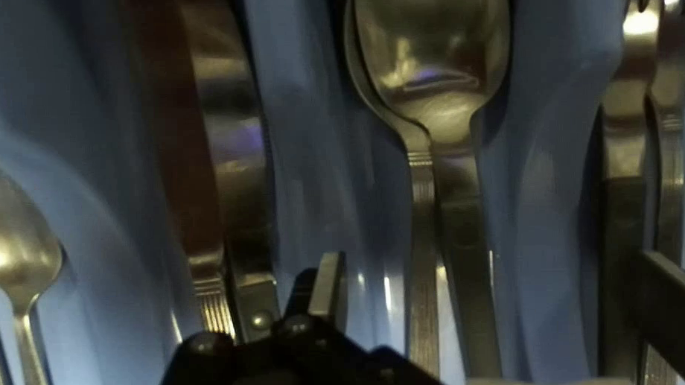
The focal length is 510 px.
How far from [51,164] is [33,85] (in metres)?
0.018

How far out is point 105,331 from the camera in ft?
0.482

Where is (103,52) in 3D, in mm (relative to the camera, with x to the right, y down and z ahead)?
(-60, -35, 136)

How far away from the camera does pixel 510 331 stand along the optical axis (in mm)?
155

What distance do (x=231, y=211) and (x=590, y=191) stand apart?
0.104 metres

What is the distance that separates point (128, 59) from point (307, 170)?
0.054 m

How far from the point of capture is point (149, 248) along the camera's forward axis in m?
0.147

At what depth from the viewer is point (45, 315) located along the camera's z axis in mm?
151

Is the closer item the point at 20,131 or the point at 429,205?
the point at 20,131

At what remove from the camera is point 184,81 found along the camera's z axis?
0.139 m

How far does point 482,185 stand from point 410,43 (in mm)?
46

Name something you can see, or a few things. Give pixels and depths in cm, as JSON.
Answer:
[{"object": "knives", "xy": [223, 110], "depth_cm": 14.0}, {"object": "smaller spoon", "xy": [1, 226], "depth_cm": 14.1}, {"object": "forks", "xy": [630, 141], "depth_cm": 13.8}]

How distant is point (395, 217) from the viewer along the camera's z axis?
0.152 metres

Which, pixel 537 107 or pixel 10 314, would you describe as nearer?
pixel 537 107

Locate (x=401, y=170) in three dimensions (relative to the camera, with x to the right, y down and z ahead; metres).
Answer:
(0.018, -0.006, 0.148)

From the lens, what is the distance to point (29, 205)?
0.140 metres

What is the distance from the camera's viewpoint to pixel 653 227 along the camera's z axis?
0.143m
